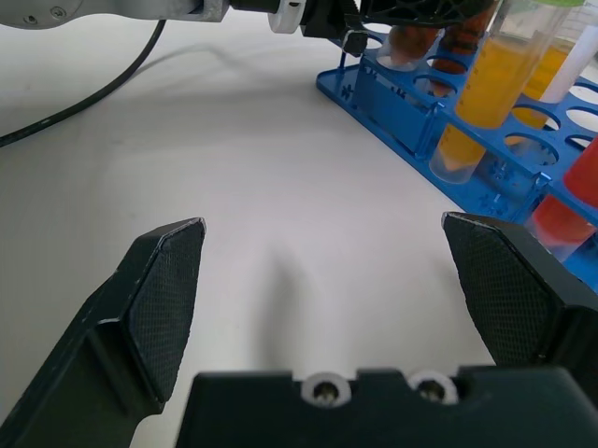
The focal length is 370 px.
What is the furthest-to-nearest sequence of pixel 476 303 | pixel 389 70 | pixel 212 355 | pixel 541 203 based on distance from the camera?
pixel 389 70 → pixel 541 203 → pixel 212 355 → pixel 476 303

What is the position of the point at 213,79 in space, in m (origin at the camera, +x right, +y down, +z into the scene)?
(-0.063, -0.111, 0.284)

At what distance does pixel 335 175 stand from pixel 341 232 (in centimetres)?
4.6

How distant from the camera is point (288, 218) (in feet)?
0.65

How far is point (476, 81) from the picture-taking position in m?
0.19

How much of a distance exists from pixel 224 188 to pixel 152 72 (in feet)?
0.46

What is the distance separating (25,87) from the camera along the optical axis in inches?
9.99

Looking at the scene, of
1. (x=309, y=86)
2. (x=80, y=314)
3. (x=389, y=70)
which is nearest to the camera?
(x=80, y=314)

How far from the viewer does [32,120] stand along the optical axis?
0.757ft

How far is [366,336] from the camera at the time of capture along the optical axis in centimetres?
15.6

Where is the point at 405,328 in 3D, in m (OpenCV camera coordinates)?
(0.048, 0.046, 0.160)

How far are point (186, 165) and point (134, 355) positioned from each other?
16.7cm

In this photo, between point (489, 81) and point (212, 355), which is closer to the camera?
point (212, 355)

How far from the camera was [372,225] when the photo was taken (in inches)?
7.91

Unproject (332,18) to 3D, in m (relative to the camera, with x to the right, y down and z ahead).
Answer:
(0.021, -0.118, 0.210)

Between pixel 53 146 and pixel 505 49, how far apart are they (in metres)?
0.25

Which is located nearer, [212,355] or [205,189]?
[212,355]

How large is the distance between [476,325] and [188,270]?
0.232 feet

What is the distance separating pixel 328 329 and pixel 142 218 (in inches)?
4.23

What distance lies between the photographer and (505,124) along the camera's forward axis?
203mm

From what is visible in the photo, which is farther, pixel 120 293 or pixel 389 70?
pixel 389 70

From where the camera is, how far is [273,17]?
8.26 inches

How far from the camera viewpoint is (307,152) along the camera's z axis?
0.24m
